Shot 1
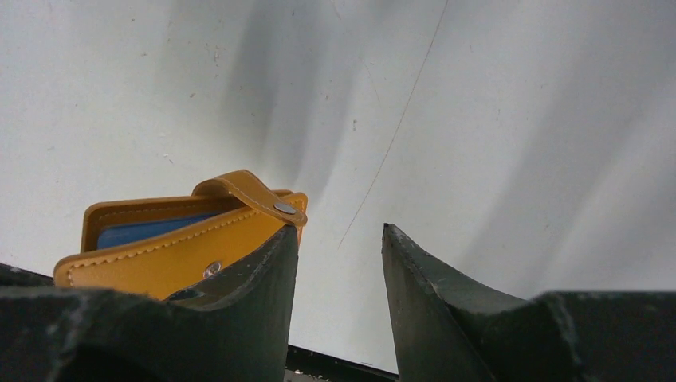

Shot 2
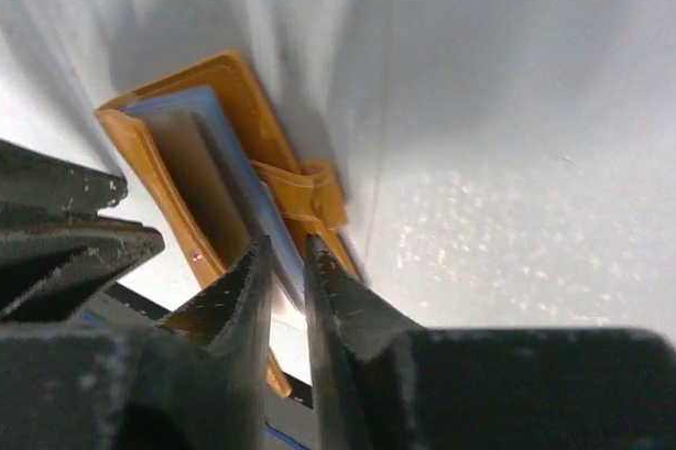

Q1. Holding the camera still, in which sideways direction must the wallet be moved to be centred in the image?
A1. right

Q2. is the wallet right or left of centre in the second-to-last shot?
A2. left

